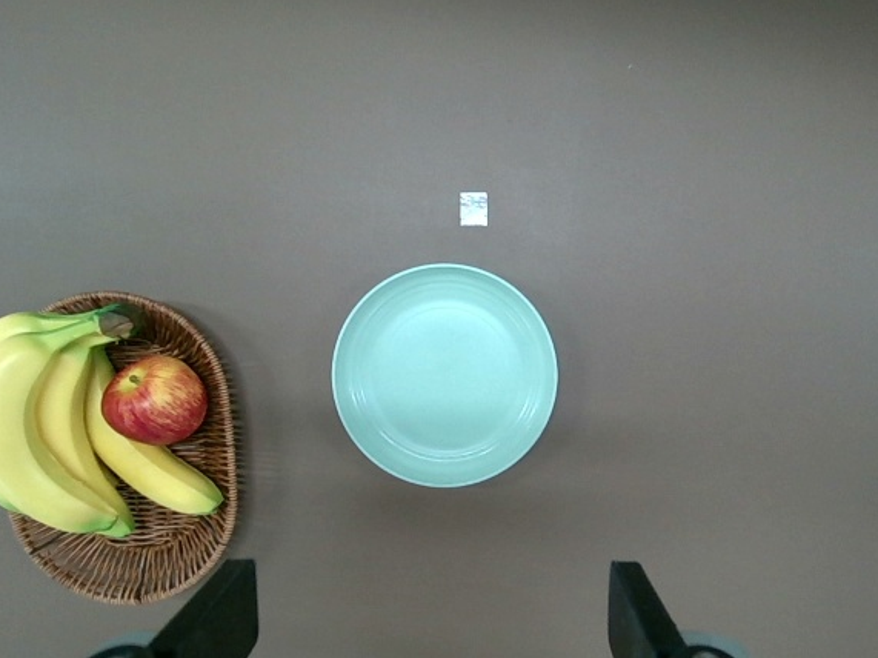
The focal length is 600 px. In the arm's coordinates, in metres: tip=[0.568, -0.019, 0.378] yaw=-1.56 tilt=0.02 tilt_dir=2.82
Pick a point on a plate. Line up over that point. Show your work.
Plate: pixel (445, 355)
Going straight down, the gripper lands at: (464, 370)
Gap right in the image ~ -0.018 m
Gap up in the image ~ 0.014 m
Image right, in the arm's axes = (cos(yaw), sin(yaw)) = (cos(-1.56), sin(-1.56)) = (0.011, -1.000)
Image up, in the arm's axes = (-sin(yaw), cos(yaw)) = (1.000, 0.011)
Move = gap right * image right + gap up * image up = -0.018 * (0.011, -1.000) + 0.014 * (1.000, 0.011) = (0.014, 0.018) m
Target = tip + move = (0.568, -0.019) + (0.014, 0.018) = (0.582, -0.001) m
Length of the move = sqrt(0.014**2 + 0.018**2) = 0.023 m
Lined up already (within 0.02 m)? 0.023 >= 0.02, so no
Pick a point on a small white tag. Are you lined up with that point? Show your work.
Small white tag: pixel (472, 202)
Going straight down, the gripper lands at: (464, 370)
Gap right in the image ~ 0.010 m
Gap up in the image ~ 0.151 m
Image right, in the arm's axes = (cos(yaw), sin(yaw)) = (cos(-1.56), sin(-1.56)) = (0.011, -1.000)
Image up, in the arm's axes = (-sin(yaw), cos(yaw)) = (1.000, 0.011)
Move = gap right * image right + gap up * image up = 0.010 * (0.011, -1.000) + 0.151 * (1.000, 0.011) = (0.151, -0.008) m
Target = tip + move = (0.568, -0.019) + (0.151, -0.008) = (0.719, -0.027) m
Length of the move = sqrt(0.151**2 + (-0.008)**2) = 0.151 m
Lined up (within 0.02 m)? 0.151 >= 0.02, so no
